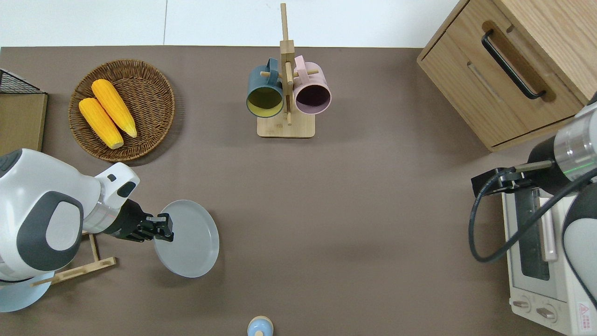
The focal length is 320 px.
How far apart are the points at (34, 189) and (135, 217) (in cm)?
18.5
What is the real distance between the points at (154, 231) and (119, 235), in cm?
7.7
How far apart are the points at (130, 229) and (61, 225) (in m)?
0.162
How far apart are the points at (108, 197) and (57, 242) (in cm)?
11.8
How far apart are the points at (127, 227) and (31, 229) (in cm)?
18.6
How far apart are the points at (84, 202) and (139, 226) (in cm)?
14.3
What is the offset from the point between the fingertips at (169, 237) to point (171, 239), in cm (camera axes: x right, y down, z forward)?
0.9, 0.2, -0.9
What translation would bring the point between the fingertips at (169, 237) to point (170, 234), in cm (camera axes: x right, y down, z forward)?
1.1, -1.1, -1.9
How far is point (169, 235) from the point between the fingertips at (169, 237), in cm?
2.8
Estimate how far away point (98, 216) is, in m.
0.542
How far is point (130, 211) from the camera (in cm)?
60.5
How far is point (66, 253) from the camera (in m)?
0.453
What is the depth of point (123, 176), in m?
0.576
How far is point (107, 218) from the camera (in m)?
0.558
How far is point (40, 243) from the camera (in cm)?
42.4
